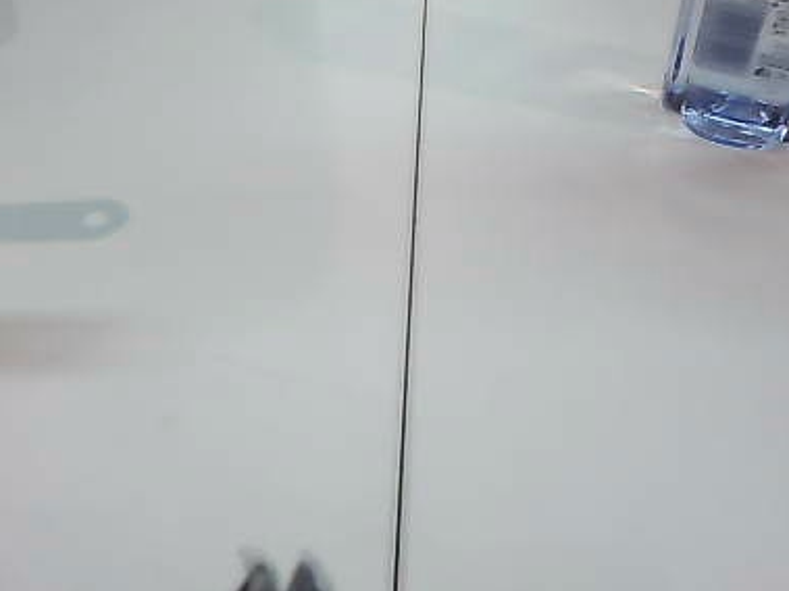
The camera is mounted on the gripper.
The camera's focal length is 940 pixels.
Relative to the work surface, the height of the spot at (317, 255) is 0 mm.
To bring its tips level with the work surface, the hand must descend 117 mm.
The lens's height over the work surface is 206 mm.
